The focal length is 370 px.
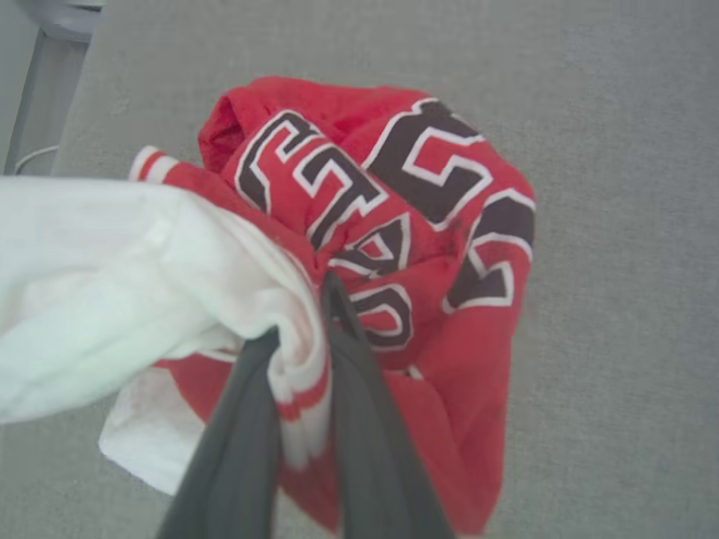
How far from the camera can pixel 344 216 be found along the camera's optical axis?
14.6 cm

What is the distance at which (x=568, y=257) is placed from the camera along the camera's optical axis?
20.2 cm

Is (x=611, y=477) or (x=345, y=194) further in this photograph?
(x=611, y=477)

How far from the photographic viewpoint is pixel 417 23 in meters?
0.216

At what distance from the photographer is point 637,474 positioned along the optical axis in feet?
0.646

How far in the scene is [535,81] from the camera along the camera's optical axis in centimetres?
21.4

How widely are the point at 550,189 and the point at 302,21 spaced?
0.174 metres

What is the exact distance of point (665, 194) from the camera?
0.210m

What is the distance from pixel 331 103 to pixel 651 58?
0.653 feet

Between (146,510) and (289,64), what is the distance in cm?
26.3

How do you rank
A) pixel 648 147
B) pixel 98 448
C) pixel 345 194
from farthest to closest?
pixel 648 147 > pixel 98 448 > pixel 345 194

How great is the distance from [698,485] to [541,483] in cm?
8.4

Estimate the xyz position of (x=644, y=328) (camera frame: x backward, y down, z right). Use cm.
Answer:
(-20.2, 3.0, 14.6)

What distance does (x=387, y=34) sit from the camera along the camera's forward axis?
213mm

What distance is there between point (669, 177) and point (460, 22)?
0.146 meters

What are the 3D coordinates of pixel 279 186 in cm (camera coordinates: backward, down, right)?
(-14.7, -3.4, -3.3)

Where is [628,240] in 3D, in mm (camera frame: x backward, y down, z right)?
(-205, -15, 141)

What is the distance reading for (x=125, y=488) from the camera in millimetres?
186

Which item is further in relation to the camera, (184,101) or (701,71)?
(701,71)

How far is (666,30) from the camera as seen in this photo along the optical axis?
0.229 metres

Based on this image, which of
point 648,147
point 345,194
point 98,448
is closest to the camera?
point 345,194

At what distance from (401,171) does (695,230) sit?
0.173 meters
